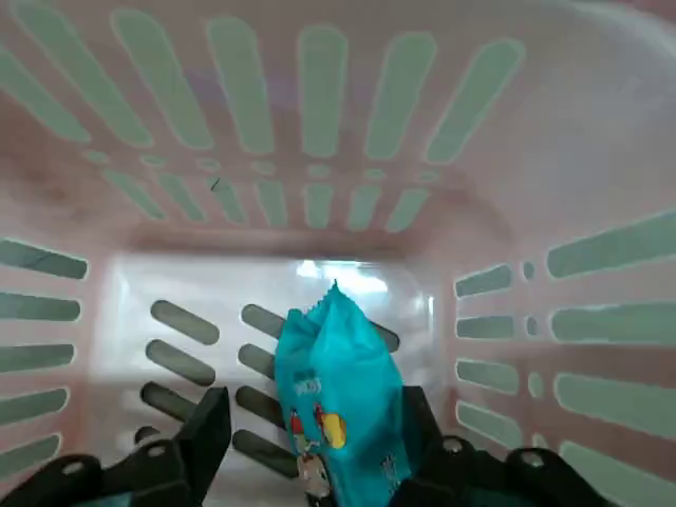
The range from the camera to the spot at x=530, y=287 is 12.2 cm.
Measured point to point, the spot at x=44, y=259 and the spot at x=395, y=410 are 13.5 cm apart.
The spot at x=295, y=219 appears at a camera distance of 16.8 cm.
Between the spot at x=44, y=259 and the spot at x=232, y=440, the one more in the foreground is the spot at x=44, y=259.
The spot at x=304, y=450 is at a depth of 14.5 cm.
